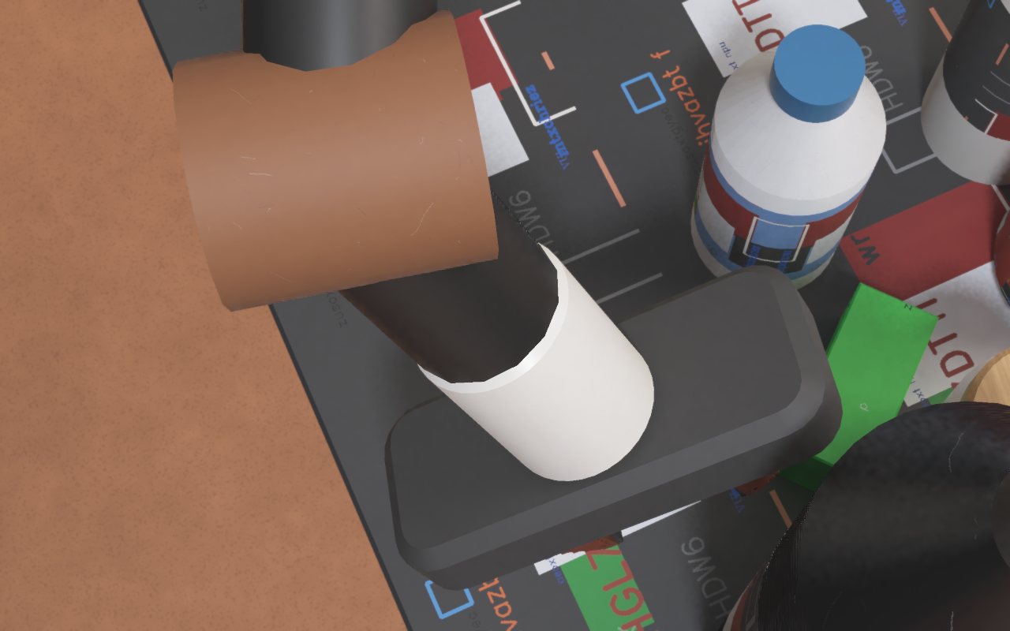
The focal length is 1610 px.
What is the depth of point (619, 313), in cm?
65.2
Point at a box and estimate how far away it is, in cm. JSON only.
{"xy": [868, 371], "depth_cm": 59.8}
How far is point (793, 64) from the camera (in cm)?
53.2
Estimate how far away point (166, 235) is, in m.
1.517
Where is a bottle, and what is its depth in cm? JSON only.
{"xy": [788, 156], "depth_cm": 55.2}
